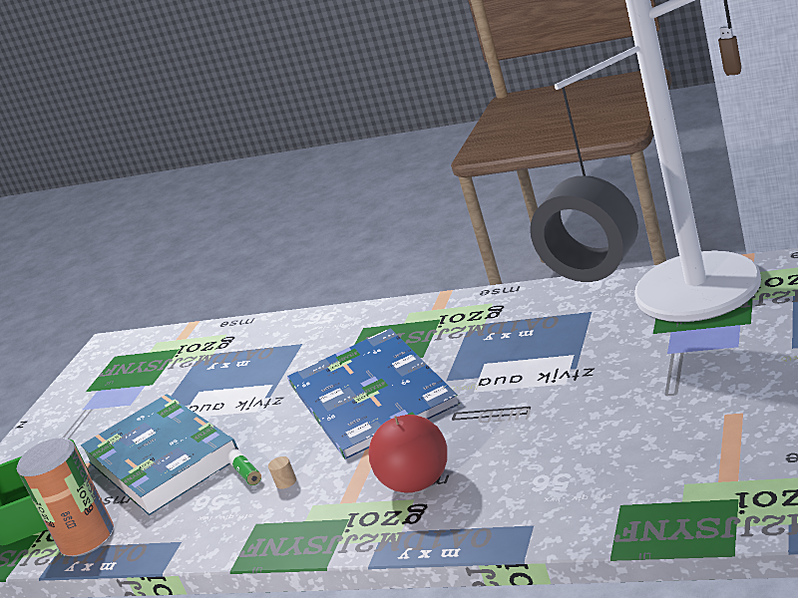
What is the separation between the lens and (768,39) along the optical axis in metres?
2.350

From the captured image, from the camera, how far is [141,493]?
1.420 metres

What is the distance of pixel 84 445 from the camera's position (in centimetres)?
156.0

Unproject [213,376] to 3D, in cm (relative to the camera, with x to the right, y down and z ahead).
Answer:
(-24.9, 10.4, 168.1)

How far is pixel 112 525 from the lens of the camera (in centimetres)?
141.6

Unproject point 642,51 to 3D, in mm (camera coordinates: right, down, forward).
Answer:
(267, -271, 1364)

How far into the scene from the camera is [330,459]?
1419 millimetres

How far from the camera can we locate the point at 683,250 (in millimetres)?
1476

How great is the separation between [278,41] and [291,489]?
10.438 feet

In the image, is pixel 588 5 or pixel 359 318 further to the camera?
pixel 588 5

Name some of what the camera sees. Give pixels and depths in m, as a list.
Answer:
- USB stick (729, 52): 1.324 m
- book (369, 390): 1.504 m

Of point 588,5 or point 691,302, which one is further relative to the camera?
point 588,5

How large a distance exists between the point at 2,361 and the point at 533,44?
1829 mm

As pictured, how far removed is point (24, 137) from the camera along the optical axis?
4923 millimetres

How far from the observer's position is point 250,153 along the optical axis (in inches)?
182.53

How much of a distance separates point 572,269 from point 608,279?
21.3 cm

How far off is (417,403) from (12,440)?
0.600 metres

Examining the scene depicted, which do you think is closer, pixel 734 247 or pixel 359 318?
pixel 359 318
